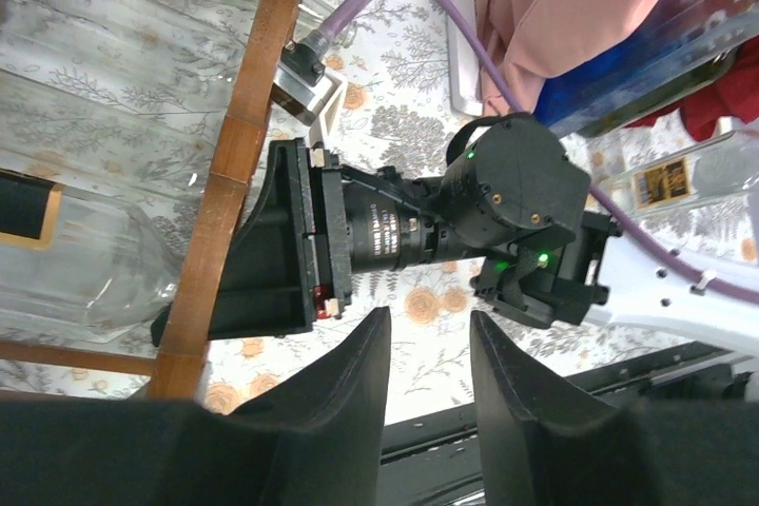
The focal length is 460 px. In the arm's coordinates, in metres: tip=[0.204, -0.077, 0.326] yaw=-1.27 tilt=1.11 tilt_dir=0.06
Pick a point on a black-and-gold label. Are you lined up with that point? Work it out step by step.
Black-and-gold label: pixel (24, 197)
Where the gripper would land if lowered vertically: (288, 330)
Gap right in the image ≈ -0.146 m
Gap up in the image ≈ 0.053 m
Image right, in the arm's axes = (cos(yaw), sin(yaw)) = (cos(-1.27), sin(-1.27)) = (0.296, -0.955)
Image up, in the arm's axes = (-sin(yaw), cos(yaw)) = (0.955, 0.296)
Move = gap right × image right + gap up × image up = -0.146 × (0.296, -0.955) + 0.053 × (0.955, 0.296) = (0.007, 0.155) m
Goal = tip + move = (0.204, -0.077) + (0.007, 0.155) = (0.211, 0.078) m
Length of the move = √(0.007² + 0.155²) = 0.155 m
Lined up (within 0.02 m)? 0.155 ≥ 0.02, so no
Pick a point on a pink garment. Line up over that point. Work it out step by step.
Pink garment: pixel (543, 36)
Where the gripper would land if lowered vertically: (288, 330)
Gap right in the image ≈ 0.205 m
Gap up in the image ≈ 0.290 m
Image right, in the arm's axes = (cos(yaw), sin(yaw)) = (cos(-1.27), sin(-1.27)) = (0.296, -0.955)
Image up, in the arm's axes = (-sin(yaw), cos(yaw)) = (0.955, 0.296)
Move = gap right × image right + gap up × image up = 0.205 × (0.296, -0.955) + 0.290 × (0.955, 0.296) = (0.338, -0.110) m
Goal = tip + move = (0.204, -0.077) + (0.338, -0.110) = (0.542, -0.187) m
Length of the move = √(0.338² + (-0.110)²) = 0.355 m
Already lined up (within 0.02 m)? 0.355 ≥ 0.02, so no
